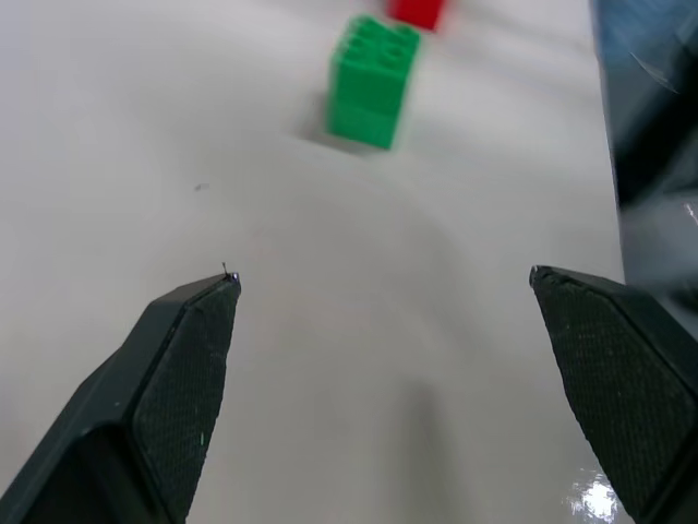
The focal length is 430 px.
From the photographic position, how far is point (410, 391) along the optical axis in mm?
136

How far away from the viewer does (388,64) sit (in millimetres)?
169

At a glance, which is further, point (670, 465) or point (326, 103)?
point (326, 103)

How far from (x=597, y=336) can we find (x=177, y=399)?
2.86 inches

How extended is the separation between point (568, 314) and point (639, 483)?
32 millimetres

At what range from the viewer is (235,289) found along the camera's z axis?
0.329ft

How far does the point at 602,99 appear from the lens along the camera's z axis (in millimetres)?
230

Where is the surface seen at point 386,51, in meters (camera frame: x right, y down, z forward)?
(0.015, -0.084, 0.170)

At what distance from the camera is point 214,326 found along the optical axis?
0.279 ft

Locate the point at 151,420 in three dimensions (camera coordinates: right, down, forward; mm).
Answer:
(-28, 22, 59)

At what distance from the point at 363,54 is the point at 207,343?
0.453ft

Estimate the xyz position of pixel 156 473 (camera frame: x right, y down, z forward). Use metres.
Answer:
(-0.027, 0.030, 0.060)

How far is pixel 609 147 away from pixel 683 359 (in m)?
0.19

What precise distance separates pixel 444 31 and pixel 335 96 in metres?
0.11

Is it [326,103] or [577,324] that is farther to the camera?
[326,103]

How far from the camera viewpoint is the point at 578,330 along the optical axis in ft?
0.27

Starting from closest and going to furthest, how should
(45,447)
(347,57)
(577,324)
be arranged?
(45,447) → (577,324) → (347,57)

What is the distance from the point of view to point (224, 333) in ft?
0.30

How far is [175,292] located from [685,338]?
0.09 meters

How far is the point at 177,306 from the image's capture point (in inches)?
2.94

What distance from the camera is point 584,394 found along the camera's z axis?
8.1cm

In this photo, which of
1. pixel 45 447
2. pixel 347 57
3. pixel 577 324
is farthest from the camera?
pixel 347 57

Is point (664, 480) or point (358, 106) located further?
point (358, 106)
